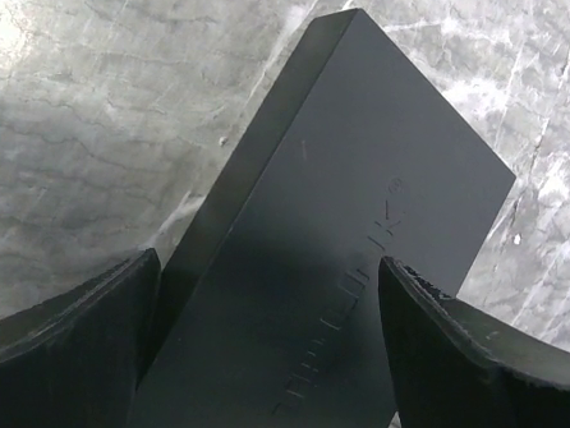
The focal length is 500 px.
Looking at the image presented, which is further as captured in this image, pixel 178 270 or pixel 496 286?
pixel 496 286

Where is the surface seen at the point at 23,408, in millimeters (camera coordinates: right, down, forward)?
(-40, 30, 77)

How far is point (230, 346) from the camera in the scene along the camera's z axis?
0.470ft

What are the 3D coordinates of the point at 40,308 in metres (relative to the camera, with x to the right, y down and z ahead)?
(-0.049, 0.019, 0.099)

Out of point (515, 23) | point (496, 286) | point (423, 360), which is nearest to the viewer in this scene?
point (423, 360)

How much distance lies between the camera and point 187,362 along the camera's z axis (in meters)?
0.137

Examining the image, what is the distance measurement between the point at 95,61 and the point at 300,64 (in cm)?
6.0

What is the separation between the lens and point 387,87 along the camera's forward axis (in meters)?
0.154

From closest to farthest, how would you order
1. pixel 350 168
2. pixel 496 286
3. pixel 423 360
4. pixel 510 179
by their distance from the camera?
pixel 423 360 → pixel 350 168 → pixel 510 179 → pixel 496 286

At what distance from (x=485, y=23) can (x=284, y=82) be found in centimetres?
10.6

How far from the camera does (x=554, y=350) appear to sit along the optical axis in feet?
0.265

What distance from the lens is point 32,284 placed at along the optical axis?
0.451 feet

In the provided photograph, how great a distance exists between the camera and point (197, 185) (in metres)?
0.156

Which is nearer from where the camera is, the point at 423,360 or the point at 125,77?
the point at 423,360

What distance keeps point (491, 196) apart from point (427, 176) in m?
0.036

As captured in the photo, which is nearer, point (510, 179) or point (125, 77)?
point (125, 77)

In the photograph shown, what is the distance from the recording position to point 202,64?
15.0 cm

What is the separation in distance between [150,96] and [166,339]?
6.8cm

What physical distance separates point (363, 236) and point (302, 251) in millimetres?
23

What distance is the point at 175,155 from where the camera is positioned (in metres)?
0.151

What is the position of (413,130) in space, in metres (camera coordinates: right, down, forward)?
(0.042, -0.027, 0.163)

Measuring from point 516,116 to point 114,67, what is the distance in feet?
0.587

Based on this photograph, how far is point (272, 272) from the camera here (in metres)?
0.146
